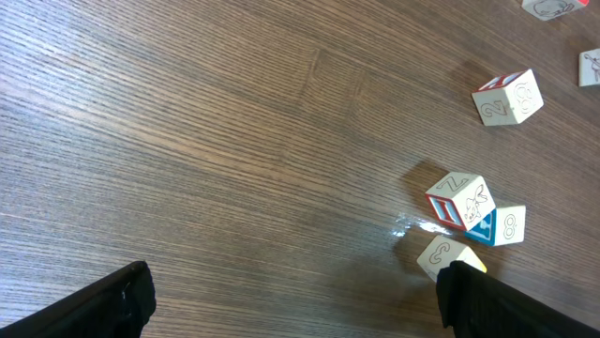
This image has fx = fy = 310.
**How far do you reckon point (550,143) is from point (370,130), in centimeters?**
~19 cm

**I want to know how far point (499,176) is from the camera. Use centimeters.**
~26 cm

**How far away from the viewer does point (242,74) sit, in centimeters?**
~19 cm

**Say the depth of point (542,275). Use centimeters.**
~29 cm

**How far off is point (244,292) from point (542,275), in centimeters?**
~28 cm

